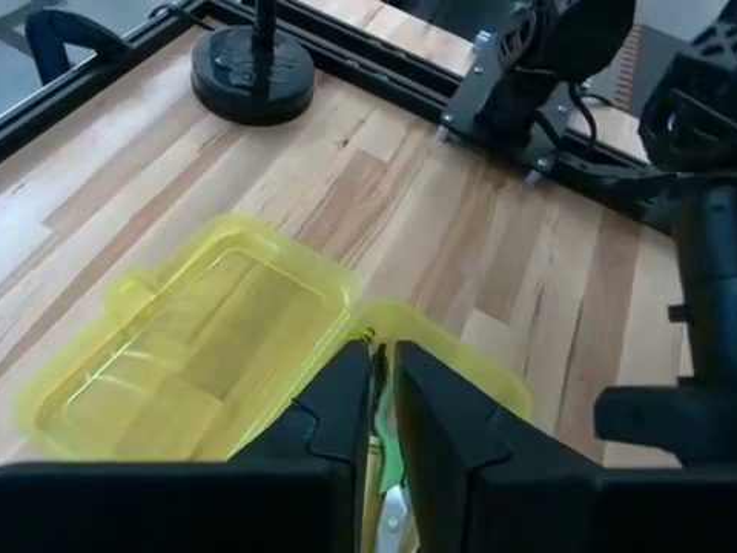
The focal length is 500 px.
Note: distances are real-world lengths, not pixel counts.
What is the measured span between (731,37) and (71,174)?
47.1 cm

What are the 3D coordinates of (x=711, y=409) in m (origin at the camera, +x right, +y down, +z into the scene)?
(0.146, 0.057, 0.218)

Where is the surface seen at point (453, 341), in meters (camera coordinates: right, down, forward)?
(0.068, 0.053, 0.406)

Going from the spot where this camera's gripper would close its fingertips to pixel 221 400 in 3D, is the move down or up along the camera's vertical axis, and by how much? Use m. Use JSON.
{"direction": "down", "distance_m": 0.066}

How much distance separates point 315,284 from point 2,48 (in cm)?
188.1

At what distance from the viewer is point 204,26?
1.806ft

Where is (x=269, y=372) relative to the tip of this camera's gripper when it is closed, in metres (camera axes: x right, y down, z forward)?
(-0.076, 0.050, 0.247)

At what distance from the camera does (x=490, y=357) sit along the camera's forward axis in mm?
408

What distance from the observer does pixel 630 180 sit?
513 millimetres

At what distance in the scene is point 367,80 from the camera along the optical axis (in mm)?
553

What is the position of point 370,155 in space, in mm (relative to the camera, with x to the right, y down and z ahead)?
(2, -121, 504)

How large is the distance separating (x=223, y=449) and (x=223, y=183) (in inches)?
9.25

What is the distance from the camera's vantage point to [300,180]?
466 mm

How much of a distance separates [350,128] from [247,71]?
4.60 inches

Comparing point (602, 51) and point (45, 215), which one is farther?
point (602, 51)

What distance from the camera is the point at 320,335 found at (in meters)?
0.381

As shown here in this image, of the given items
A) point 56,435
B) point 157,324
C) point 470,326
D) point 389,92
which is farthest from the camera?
point 389,92

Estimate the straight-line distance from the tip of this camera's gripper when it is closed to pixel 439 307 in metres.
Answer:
0.318

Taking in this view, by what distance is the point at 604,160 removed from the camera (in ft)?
1.838

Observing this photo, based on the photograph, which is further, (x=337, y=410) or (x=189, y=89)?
(x=189, y=89)

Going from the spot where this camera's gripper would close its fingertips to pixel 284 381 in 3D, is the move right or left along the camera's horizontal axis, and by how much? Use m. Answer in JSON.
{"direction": "left", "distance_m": 0.065}

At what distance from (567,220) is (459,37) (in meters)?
0.297

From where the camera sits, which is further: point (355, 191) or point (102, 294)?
point (355, 191)

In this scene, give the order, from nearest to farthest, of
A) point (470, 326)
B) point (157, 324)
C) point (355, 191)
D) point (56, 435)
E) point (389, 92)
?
point (56, 435)
point (157, 324)
point (470, 326)
point (355, 191)
point (389, 92)

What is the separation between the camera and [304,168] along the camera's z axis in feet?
1.557

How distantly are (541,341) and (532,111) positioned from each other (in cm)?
23.6

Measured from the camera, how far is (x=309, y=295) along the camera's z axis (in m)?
0.400
